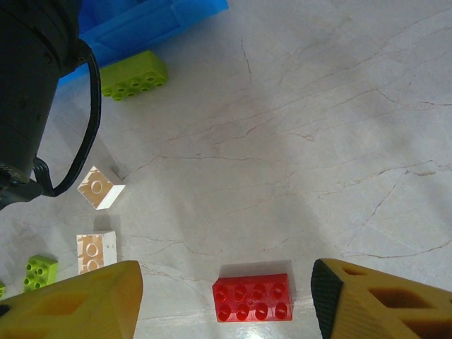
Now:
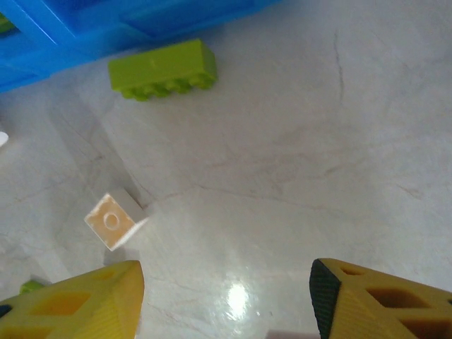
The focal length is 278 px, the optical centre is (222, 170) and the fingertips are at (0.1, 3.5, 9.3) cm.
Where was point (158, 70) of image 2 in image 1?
[124, 73]
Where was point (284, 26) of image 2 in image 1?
[208, 38]
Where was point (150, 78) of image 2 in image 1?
[119, 79]
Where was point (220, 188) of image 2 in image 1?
[176, 156]
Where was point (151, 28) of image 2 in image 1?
[119, 47]
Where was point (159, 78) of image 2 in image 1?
[125, 78]
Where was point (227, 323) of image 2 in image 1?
[189, 265]
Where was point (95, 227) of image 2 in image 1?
[85, 193]
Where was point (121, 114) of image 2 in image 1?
[104, 113]
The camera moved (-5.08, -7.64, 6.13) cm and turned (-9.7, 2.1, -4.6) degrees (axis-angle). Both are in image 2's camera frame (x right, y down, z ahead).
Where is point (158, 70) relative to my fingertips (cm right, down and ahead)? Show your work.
In image 1: (124, 73)
Lens distortion: small
Corrected for the turn = (124, 73) rotated by (9.7, -2.1, 4.6) degrees = (115, 5)
Disparity in y = 5 - 70 = -65 px
Pixels from centre = 5 - 170 = -165 px
Depth = (focal length * move down - pixels from centre * move ahead) / disparity = (278 * (-7.64) - (-165) * 6.13) / (-65) = (-2123.92 - (-1011.45)) / (-65) = -1112.47 / (-65) = 17.1 cm
Right of the camera = (x - centre x) * depth / focal length = (158 - 222) * 17.1 / 278 = -3.9 cm
Down from the camera = (y - centre y) * depth / focal length = (70 - 170) * 17.1 / 278 = -6.2 cm
From the fingertips = (right, down, depth) - fingertips = (-3.9, -6.2, 17.1) - (0.1, 3.5, 9.3) = (-4.0, -9.7, 7.8) cm
Between the fingers? no
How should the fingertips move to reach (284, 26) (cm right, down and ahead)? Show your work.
In image 1: (208, 38)
Lens distortion: small
Corrected for the turn = (208, 38) rotated by (9.7, -2.1, 4.6) degrees = (210, -27)
Disparity in x = 210 - 284 = -74 px
Pixels from centre = 210 - 222 = -12 px
Depth = (focal length * move right - pixels from centre * move ahead) / disparity = (278 * (-5.08) - (-12) * 6.13) / (-74) = (-1412.24 - (-73.56)) / (-74) = -1338.68 / (-74) = 18.1 cm
Right of the camera = (x - centre x) * depth / focal length = (284 - 222) * 18.1 / 278 = 4.0 cm
Down from the camera = (y - centre y) * depth / focal length = (26 - 170) * 18.1 / 278 = -9.4 cm
From the fingertips = (right, down, depth) - fingertips = (4.0, -9.4, 18.1) - (0.1, 3.5, 9.3) = (3.9, -12.9, 8.8) cm
Between the fingers? no
